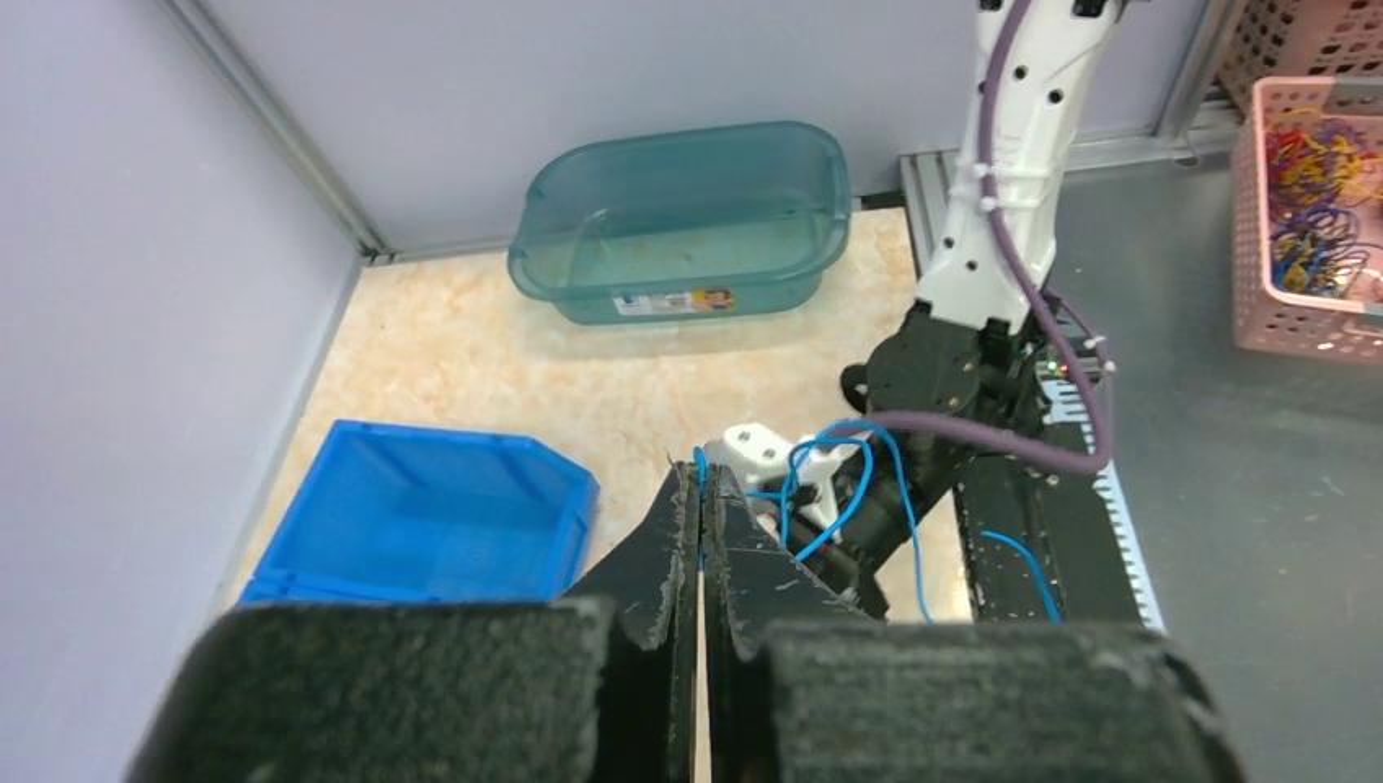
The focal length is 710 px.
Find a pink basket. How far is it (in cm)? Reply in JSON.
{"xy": [1299, 325], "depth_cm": 58.0}
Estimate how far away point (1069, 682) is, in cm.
3.1
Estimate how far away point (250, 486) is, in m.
0.77
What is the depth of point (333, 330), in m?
0.90
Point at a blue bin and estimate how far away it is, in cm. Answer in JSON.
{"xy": [439, 514], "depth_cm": 69.9}
